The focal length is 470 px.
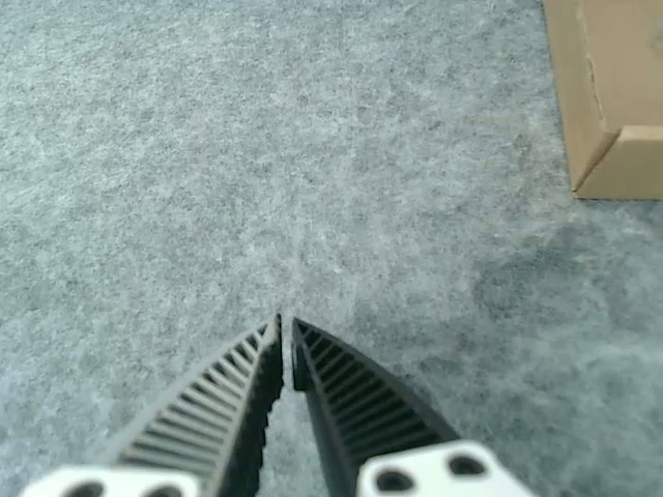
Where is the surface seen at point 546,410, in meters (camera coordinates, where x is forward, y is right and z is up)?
(0.143, 0.066, -0.048)

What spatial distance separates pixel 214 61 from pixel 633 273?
17.9 centimetres

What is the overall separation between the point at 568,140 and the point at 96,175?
18.4 centimetres

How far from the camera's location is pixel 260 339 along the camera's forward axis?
11.4 cm

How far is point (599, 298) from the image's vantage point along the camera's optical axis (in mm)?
153

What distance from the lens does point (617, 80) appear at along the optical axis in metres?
0.191

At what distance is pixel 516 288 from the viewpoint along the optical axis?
15.7cm

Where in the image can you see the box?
[610,113]

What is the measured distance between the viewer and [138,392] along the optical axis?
0.162m

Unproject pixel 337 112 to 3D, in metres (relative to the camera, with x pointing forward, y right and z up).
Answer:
(0.183, 0.003, 0.055)

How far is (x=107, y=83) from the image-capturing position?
20.4 centimetres

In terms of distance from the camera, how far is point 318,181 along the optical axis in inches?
6.88

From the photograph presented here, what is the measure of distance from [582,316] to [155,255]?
15.0 centimetres

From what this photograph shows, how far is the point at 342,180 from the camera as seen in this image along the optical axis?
17.3 centimetres

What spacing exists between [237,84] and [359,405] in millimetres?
149
